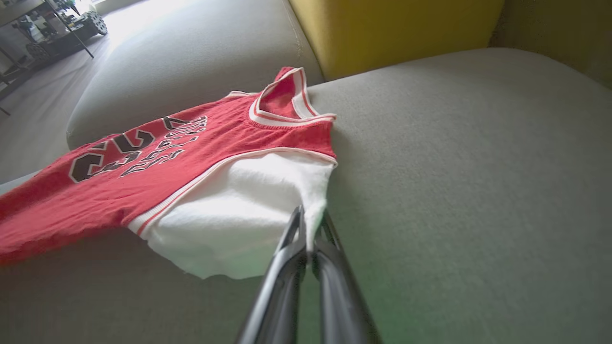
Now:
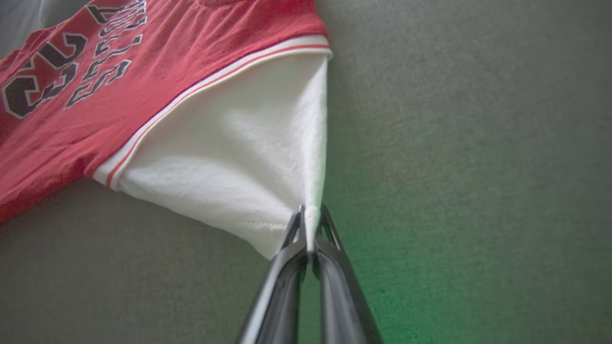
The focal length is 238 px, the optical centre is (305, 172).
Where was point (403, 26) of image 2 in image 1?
[420, 218]
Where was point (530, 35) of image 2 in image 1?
[539, 241]
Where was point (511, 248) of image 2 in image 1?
out of view
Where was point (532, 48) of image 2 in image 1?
[543, 258]
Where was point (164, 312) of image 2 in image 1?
out of view
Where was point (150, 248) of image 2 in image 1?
out of view
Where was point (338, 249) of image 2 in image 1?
on the gripper
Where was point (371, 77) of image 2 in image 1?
[395, 277]
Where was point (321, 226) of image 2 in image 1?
on the gripper
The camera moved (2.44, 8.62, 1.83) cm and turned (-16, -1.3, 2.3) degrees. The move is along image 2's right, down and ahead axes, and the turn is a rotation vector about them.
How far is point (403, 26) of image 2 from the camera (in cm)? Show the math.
Match in image 1: (420, 218)
Lens distortion: small
Corrected for the turn = (420, 218) rotated by (16, 1.3, -2.3) degrees = (426, 146)
Parallax in y = 146 - 26 = 120 px
Pixels from centre = 146 - 172 = -26 px
Depth = (focal length · move down - pixels from centre · move ahead) / parallax = (238 · 8.62 - (-26) · 1.83) / 120 = (2051.56 - (-47.58)) / 120 = 2099.14 / 120 = 17.5 cm
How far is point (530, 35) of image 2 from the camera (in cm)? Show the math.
Match in image 1: (539, 241)
Lens distortion: too large to triangulate
Depth by eye ≈ 14.6 cm
